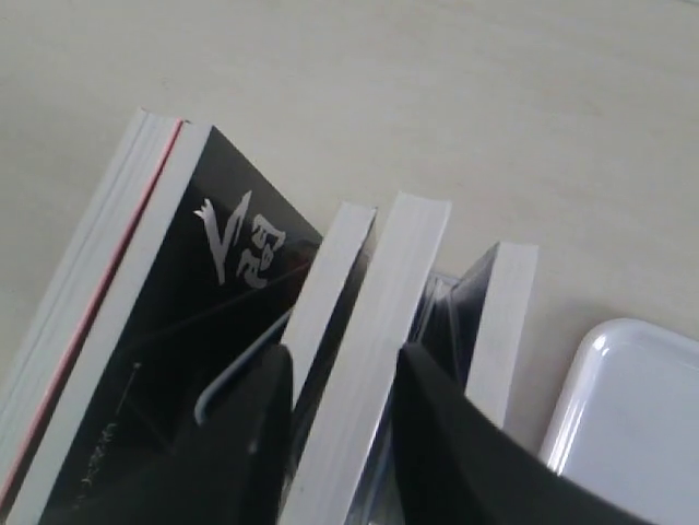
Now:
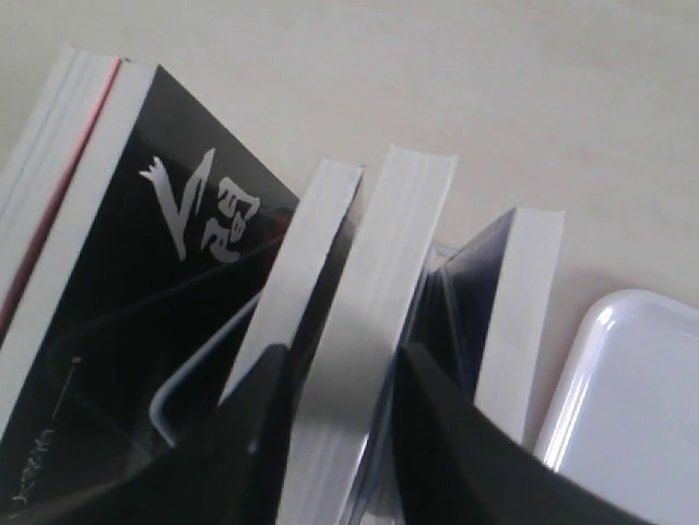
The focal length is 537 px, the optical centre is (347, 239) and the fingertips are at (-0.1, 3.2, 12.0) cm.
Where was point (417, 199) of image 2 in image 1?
[419, 235]
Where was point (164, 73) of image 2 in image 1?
[217, 132]
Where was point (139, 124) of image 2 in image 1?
[196, 173]
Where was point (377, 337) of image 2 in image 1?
[384, 353]
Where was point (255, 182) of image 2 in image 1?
[282, 218]
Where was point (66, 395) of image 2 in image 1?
[127, 395]
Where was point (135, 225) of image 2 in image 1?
[187, 257]
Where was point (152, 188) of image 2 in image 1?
[202, 224]
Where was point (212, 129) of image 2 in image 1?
[251, 176]
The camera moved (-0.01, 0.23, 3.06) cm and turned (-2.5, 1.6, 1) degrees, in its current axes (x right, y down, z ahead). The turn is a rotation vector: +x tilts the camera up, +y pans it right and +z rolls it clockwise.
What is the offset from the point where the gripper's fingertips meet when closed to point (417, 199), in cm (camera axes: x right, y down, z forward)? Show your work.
Same point in image 1: (419, 235)
Lens distortion: small
With the camera's turn undone = (419, 235) rotated by (2.5, -1.6, -1) degrees = (404, 210)
Disparity in x = 404 - 417 = -13 px
Pixels from centre = 404 - 347 = 57 px
Depth = (focal length * move right - pixels from centre * move ahead) / disparity = (537 * (-0.01) - 57 * 3.06) / (-13) = (-5.37 - 174.42) / (-13) = -179.79 / (-13) = 13.8 cm
Right of the camera = (x - centre x) * depth / focal length = (417 - 347) * 13.8 / 537 = 1.8 cm
Down from the camera = (y - centre y) * depth / focal length = (199 - 239) * 13.8 / 537 = -1.0 cm
From the fingertips = (right, down, depth) - fingertips = (1.8, -1.0, 13.8) - (-0.1, 3.2, 12.0) = (1.9, -4.2, 1.8) cm
Is that point where the fingertips would close? no
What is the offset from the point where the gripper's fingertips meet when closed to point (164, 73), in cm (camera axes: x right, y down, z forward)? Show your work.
Same point in image 1: (217, 132)
Lens distortion: small
With the camera's turn undone = (217, 132) rotated by (2.5, -1.6, -1) degrees = (198, 109)
Disparity in y = 109 - 73 = 36 px
Pixels from centre = 109 - 239 = -130 px
Depth = (focal length * move down - pixels from centre * move ahead) / disparity = (537 * 0.23 - (-130) * 3.06) / 36 = (123.51 - (-397.8)) / 36 = 521.31 / 36 = 14.5 cm
Right of the camera = (x - centre x) * depth / focal length = (164 - 347) * 14.5 / 537 = -4.9 cm
Down from the camera = (y - centre y) * depth / focal length = (73 - 239) * 14.5 / 537 = -4.5 cm
From the fingertips = (right, down, depth) - fingertips = (-4.9, -4.5, 14.5) - (-0.1, 3.2, 12.0) = (-4.8, -7.7, 2.5) cm
Is that point where the fingertips would close? no
